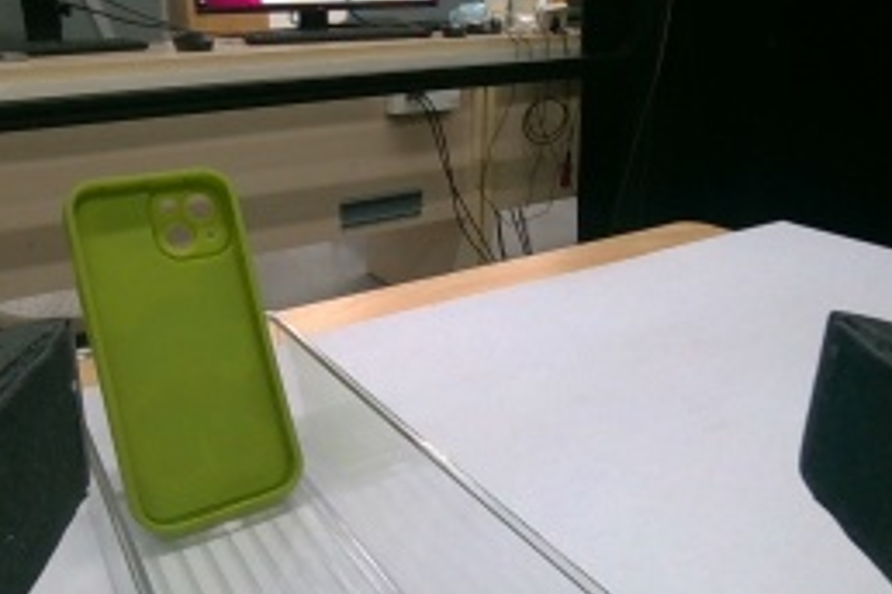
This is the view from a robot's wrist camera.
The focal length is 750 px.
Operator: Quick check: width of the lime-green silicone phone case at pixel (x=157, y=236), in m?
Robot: Around 0.074 m, I'd say.
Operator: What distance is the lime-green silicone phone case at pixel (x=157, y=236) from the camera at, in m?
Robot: 0.338 m.
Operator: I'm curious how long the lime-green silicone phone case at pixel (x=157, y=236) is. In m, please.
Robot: It's 0.155 m long.
